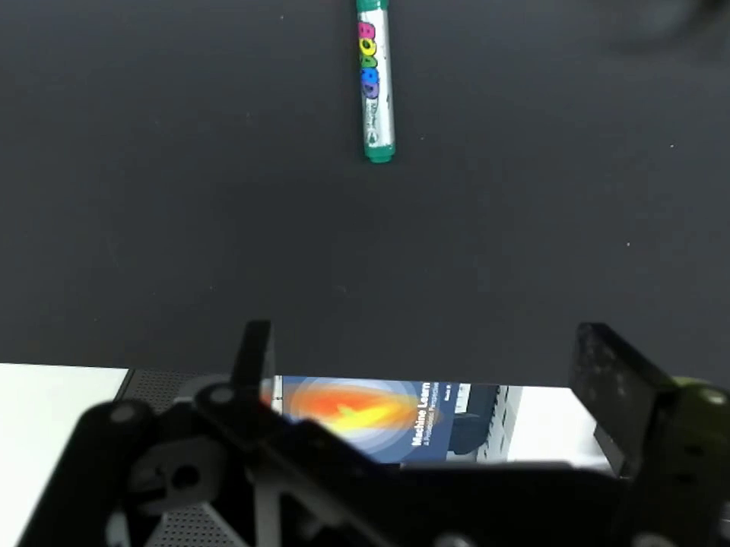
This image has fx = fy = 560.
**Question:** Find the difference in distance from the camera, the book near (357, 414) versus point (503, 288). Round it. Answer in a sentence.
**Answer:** The extra depth of the book near (357, 414) over point (503, 288) is 36 cm.

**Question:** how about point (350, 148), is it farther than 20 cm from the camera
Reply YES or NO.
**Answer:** YES

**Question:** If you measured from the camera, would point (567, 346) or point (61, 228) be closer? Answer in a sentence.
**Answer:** Looking at point (567, 346) and point (61, 228), what sits nearer the lens is point (61, 228).

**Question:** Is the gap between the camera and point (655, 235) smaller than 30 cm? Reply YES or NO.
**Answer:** NO

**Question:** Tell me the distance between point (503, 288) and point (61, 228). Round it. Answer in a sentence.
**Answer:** Taking depth into account, point (503, 288) and point (61, 228) are 32 cm apart.

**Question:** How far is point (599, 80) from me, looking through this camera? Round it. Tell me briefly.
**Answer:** The depth at point (599, 80) is 35 cm.

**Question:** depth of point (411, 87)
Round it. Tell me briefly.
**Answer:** The depth of point (411, 87) is 35 cm.

